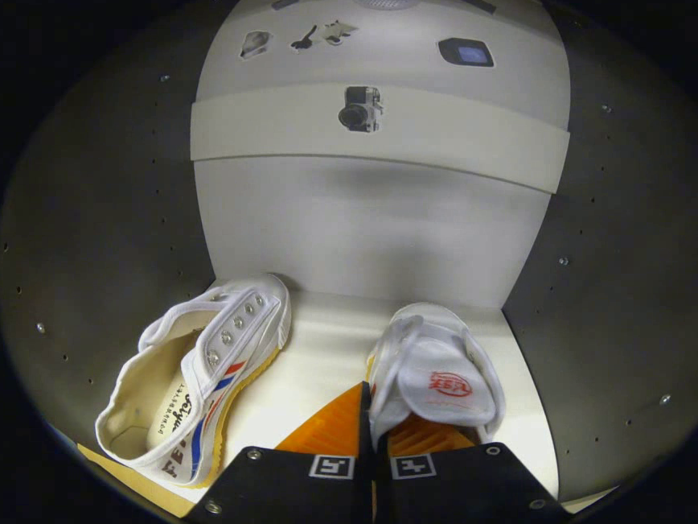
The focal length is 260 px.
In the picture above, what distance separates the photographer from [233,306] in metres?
0.163

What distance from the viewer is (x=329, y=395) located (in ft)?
0.567

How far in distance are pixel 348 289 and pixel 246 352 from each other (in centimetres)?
14.1

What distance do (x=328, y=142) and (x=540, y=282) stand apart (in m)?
0.231

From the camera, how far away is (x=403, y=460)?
0.189ft

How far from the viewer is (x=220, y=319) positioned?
14.4 centimetres

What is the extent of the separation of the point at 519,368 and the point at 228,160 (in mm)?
345

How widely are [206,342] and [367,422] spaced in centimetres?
9.6

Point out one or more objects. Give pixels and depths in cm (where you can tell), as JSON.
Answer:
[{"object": "white canvas shoe", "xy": [436, 372]}, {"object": "pale panel", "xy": [476, 150], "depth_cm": 17.6}, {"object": "shoe cabinet", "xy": [363, 235], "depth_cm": 23.6}, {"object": "bare floor", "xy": [323, 348], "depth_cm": 21.8}]

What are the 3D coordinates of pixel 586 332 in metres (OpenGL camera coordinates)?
(0.162, -0.052, -0.119)

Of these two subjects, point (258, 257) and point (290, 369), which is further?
point (258, 257)

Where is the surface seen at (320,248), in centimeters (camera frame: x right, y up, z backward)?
(-2.7, 1.5, -25.0)

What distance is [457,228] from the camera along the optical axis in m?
0.218

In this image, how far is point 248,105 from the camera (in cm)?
17.8

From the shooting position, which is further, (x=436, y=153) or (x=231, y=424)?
(x=436, y=153)

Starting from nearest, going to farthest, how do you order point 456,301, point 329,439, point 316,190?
point 329,439, point 316,190, point 456,301

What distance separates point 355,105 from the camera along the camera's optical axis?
0.565ft

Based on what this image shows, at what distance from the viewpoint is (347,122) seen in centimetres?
18.1
